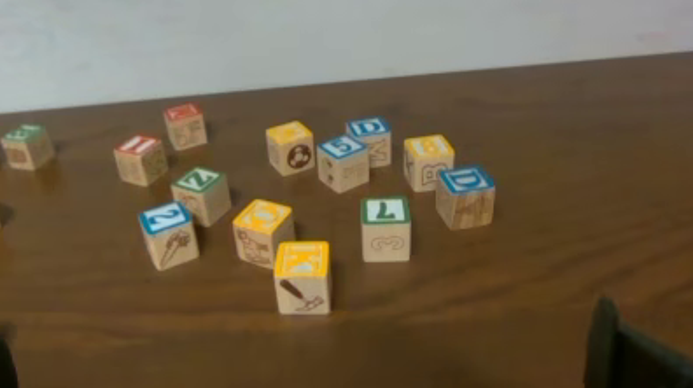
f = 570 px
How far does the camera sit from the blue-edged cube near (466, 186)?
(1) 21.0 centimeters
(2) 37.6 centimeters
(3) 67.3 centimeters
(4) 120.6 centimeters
2
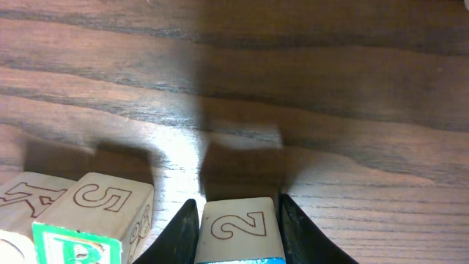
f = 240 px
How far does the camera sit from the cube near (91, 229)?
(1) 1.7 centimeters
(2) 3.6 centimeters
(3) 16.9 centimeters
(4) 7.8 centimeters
4
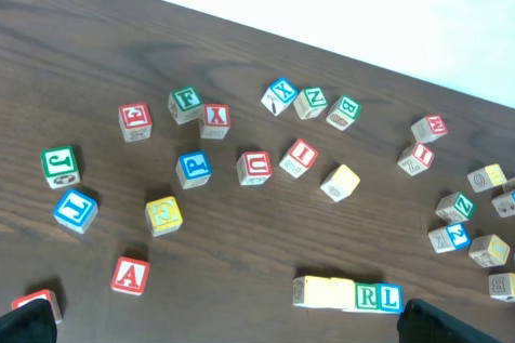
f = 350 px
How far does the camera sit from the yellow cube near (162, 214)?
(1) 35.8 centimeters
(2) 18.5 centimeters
1
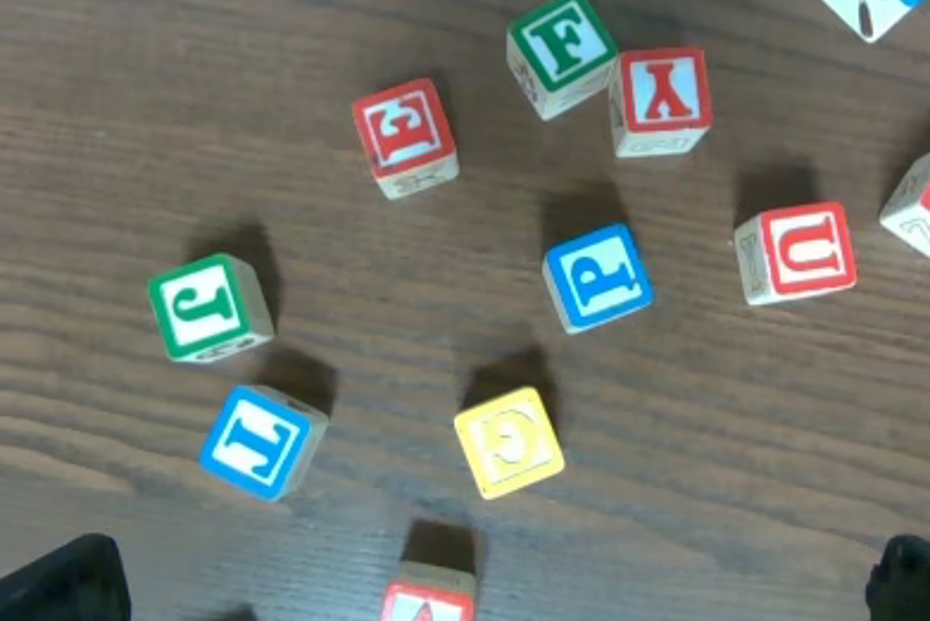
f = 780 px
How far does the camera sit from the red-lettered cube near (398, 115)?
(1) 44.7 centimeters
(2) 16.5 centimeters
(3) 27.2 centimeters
3
